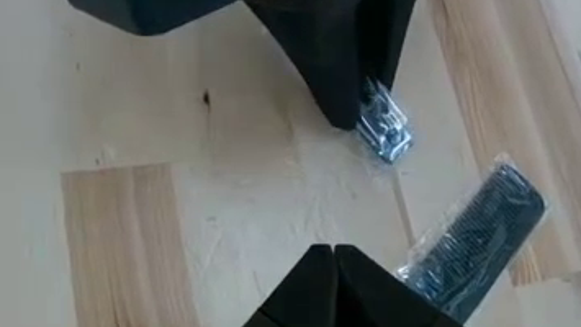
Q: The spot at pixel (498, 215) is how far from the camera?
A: 243 mm.
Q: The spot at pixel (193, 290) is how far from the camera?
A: 188 mm.
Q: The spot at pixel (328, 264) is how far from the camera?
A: 94 mm.
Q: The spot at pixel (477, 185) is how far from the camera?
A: 246 mm.
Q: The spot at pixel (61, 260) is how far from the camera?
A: 176 mm.
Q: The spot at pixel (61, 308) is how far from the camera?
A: 171 mm.
